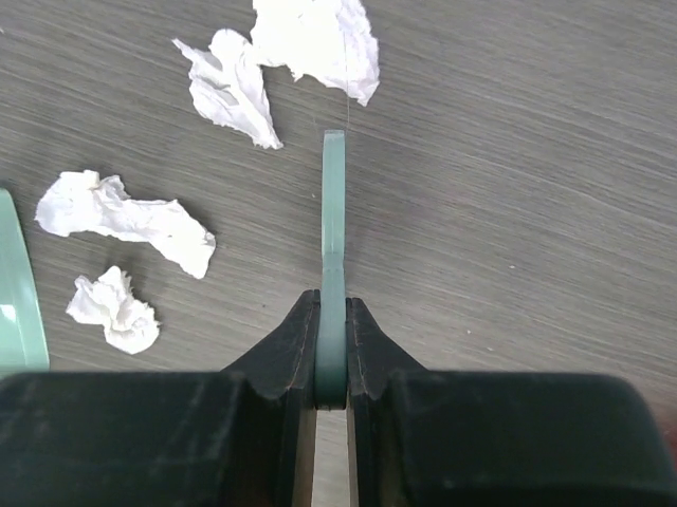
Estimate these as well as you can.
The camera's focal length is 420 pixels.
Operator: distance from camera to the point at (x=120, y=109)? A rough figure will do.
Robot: approximately 29 cm
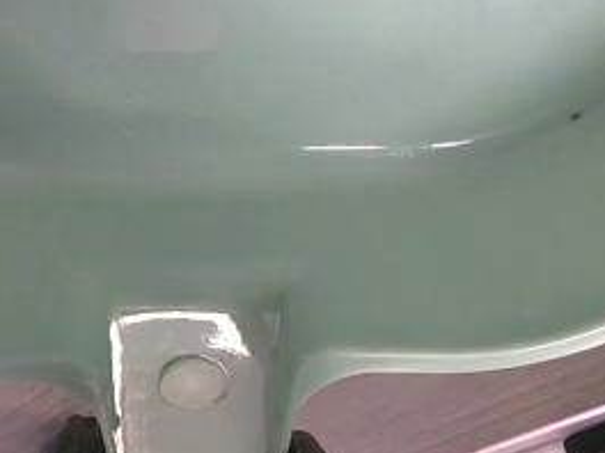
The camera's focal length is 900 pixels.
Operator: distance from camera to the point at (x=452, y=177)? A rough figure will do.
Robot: approximately 13 cm
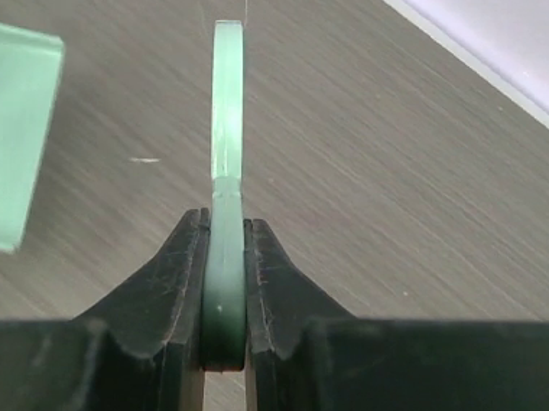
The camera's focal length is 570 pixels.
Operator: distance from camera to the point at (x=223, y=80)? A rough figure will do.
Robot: approximately 14 cm
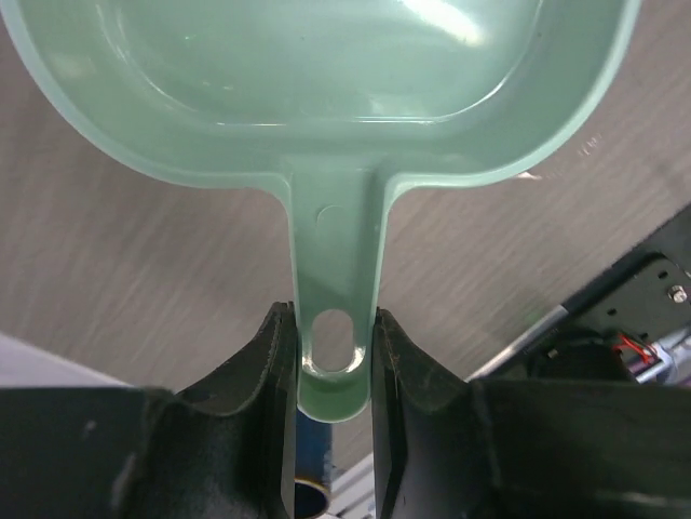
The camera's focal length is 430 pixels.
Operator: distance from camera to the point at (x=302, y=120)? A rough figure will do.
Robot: approximately 12 cm
